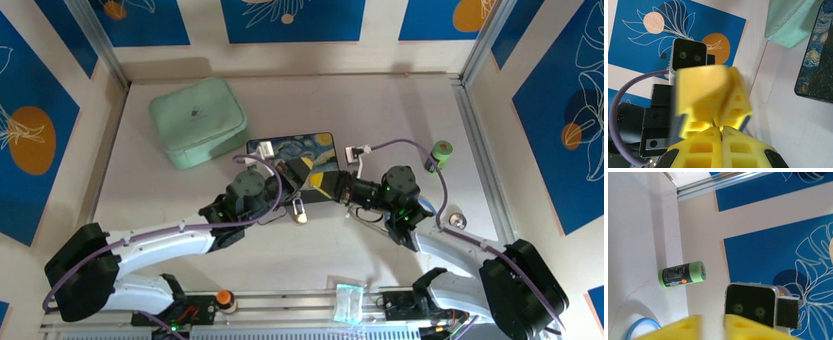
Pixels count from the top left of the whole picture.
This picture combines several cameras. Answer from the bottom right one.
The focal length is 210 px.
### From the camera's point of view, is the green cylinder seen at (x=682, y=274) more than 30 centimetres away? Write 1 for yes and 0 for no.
1

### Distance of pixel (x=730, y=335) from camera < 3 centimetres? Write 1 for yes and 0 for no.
0

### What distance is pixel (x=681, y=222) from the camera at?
81 centimetres

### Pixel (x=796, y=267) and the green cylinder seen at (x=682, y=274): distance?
37 centimetres

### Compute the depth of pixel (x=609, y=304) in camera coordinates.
33 centimetres

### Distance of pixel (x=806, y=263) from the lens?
66 centimetres

